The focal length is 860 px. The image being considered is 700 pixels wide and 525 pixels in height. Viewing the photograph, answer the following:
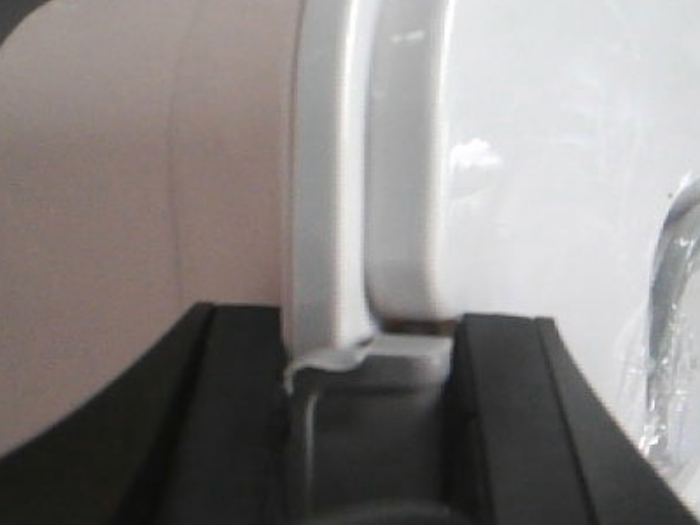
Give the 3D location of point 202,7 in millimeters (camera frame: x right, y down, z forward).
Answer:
(-25, -43, 143)

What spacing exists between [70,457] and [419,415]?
4.2 cm

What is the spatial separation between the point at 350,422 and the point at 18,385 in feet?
0.326

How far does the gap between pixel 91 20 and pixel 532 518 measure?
131mm

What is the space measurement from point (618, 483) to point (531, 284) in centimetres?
5.5

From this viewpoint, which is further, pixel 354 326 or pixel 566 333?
pixel 566 333

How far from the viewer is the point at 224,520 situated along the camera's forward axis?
0.082 metres

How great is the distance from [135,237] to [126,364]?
0.97 inches

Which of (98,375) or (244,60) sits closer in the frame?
(244,60)

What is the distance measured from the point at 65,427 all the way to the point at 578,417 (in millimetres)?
53

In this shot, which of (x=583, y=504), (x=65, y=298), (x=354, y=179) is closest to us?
(x=583, y=504)

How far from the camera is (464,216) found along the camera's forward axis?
0.116m

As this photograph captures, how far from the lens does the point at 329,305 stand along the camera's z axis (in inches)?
4.31

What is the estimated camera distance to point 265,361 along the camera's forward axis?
0.103 meters

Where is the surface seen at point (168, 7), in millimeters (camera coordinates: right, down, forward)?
(-32, -45, 150)

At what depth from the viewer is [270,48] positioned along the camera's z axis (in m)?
0.126

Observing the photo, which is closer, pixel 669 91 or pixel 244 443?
pixel 244 443

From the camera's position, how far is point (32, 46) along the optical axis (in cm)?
17.6

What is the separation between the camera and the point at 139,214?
148 mm

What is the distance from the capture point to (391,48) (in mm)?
111

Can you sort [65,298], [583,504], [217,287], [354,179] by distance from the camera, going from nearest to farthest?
1. [583,504]
2. [354,179]
3. [217,287]
4. [65,298]

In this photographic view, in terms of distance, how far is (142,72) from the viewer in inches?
5.85

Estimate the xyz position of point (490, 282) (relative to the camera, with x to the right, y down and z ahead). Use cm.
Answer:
(2.0, 0.3, 12.3)
